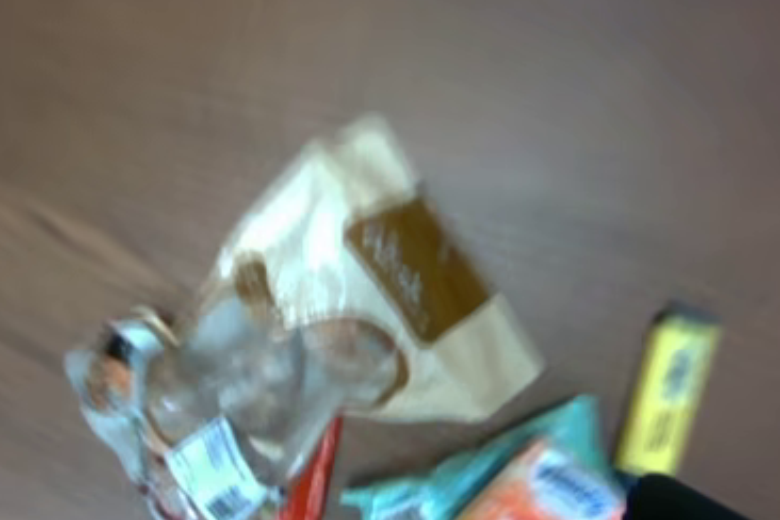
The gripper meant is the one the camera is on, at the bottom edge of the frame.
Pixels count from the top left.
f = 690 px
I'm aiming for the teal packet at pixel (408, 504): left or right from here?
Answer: Easy: right.
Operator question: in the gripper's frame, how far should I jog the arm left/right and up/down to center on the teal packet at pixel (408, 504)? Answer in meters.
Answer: Move the gripper 0.06 meters right and 0.19 meters down.
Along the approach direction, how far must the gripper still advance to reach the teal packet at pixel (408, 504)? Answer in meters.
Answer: About 0.19 meters along the axis.
